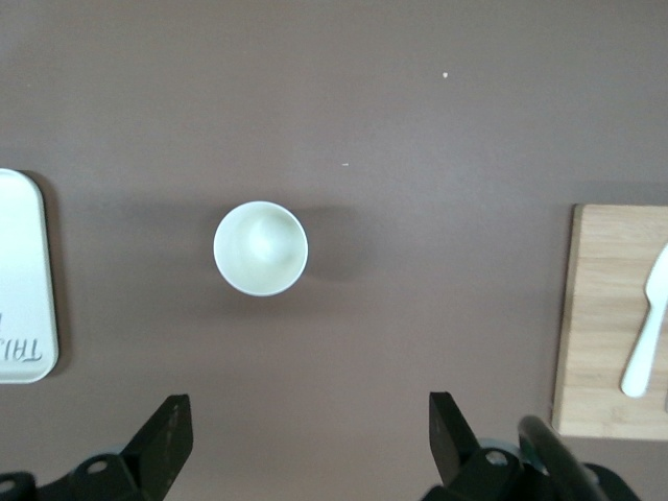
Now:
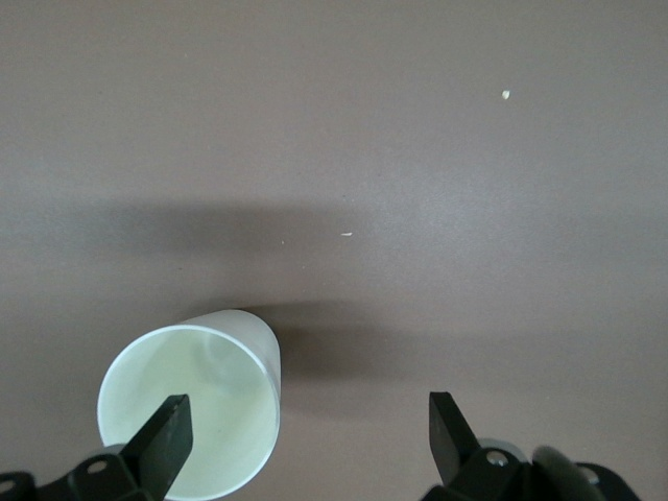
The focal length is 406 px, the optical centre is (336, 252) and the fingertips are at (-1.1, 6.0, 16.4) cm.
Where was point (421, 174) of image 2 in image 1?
[392, 126]
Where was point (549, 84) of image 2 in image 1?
[473, 67]
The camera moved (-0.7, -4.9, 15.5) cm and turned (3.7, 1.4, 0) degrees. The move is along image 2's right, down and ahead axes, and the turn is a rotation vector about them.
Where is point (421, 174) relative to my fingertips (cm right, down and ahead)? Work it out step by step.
Match in image 1: (392, 126)
Lens distortion: small
With the camera's turn undone = (392, 126) rotated by (-3.7, -1.4, 0) degrees = (381, 155)
Parallax in x = 381 - 421 = -40 px
Pixels from centre = 381 - 336 = 45 px
Depth = (focal length · move right - pixels from centre · move ahead) / parallax = (406 · (-0.7) - 45 · 15.5) / (-40) = (-284.2 - 697.5) / (-40) = -981.7 / (-40) = 24.5 cm
Right of the camera = (x - centre x) · depth / focal length = (421 - 336) · 24.5 / 406 = 5.1 cm
Down from the camera = (y - centre y) · depth / focal length = (174 - 252) · 24.5 / 406 = -4.7 cm
Offset = (right, down, depth) - fingertips = (5.1, -4.7, 24.5) - (-1.1, 6.0, 16.4) = (6.2, -10.7, 8.1) cm
Between the fingers? no
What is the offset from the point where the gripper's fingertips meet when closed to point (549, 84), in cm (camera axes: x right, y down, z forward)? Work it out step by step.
Match in image 1: (473, 67)
Lens distortion: small
With the camera's turn undone = (473, 67) rotated by (-3.7, -1.4, 0) degrees = (459, 99)
Parallax in x = 459 - 549 = -90 px
Pixels from centre = 459 - 336 = 123 px
Depth = (focal length · move right - pixels from centre · move ahead) / parallax = (406 · (-0.7) - 123 · 15.5) / (-90) = (-284.2 - 1906.5) / (-90) = -2190.7 / (-90) = 24.3 cm
Right of the camera ≈ 12.9 cm
Down from the camera ≈ -10.2 cm
Offset = (right, down, depth) - fingertips = (12.9, -10.2, 24.3) - (-1.1, 6.0, 16.4) = (14.0, -16.2, 7.9) cm
Between the fingers? no
